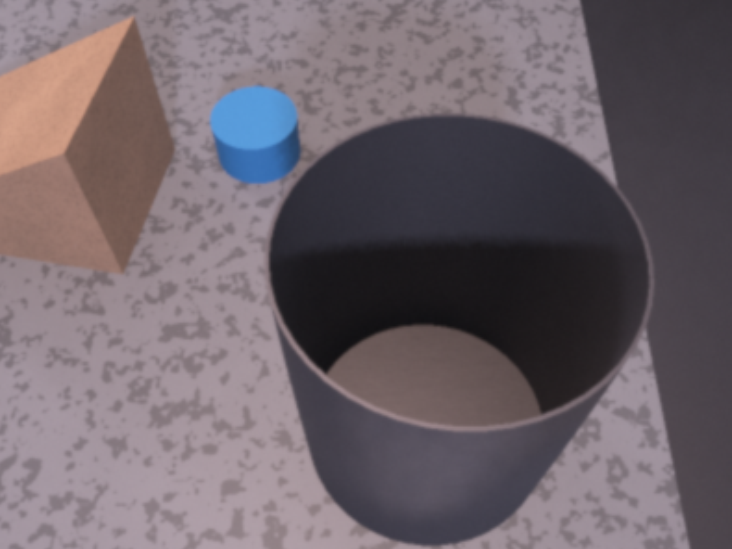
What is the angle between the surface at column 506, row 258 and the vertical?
about 2 degrees
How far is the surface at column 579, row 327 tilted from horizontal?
about 88 degrees
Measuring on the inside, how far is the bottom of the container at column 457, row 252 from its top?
about 130 mm
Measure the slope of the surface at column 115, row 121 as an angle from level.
about 90 degrees
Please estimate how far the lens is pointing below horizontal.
about 55 degrees
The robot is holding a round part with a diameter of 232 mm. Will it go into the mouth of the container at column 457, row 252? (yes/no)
no
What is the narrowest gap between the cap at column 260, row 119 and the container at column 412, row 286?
about 109 mm
